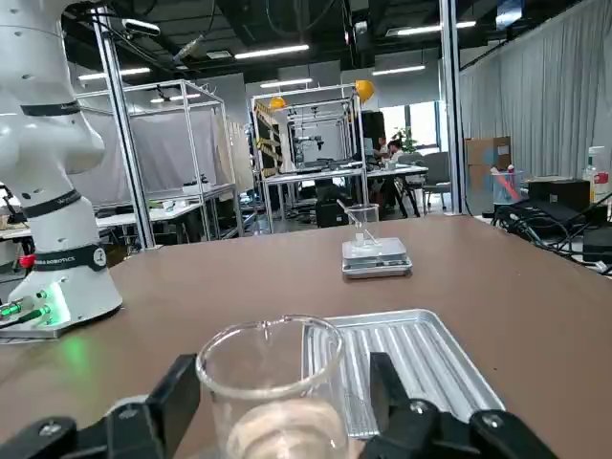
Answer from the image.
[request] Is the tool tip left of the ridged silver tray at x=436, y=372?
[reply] yes
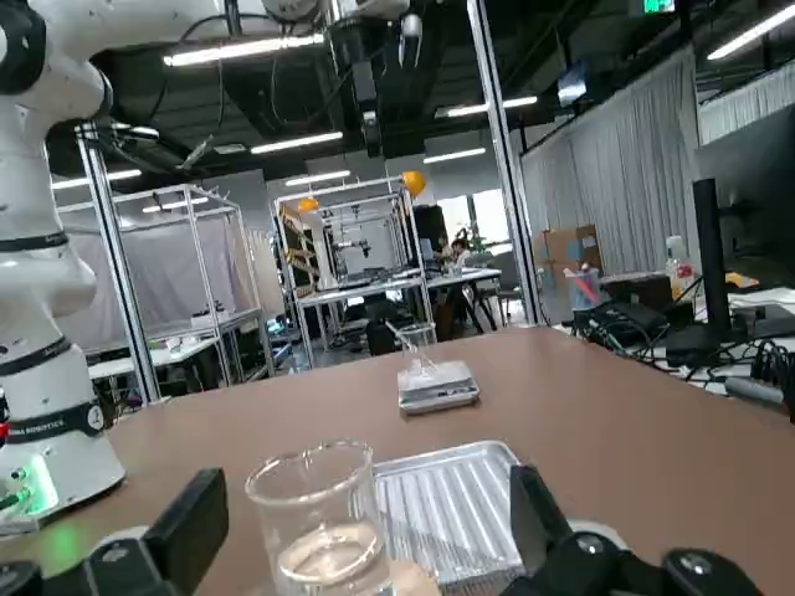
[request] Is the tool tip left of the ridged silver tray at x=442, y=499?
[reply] yes
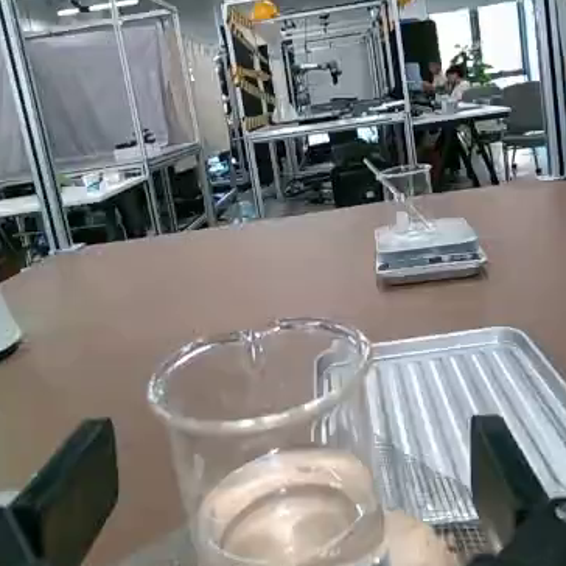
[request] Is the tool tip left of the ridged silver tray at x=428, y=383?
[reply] yes
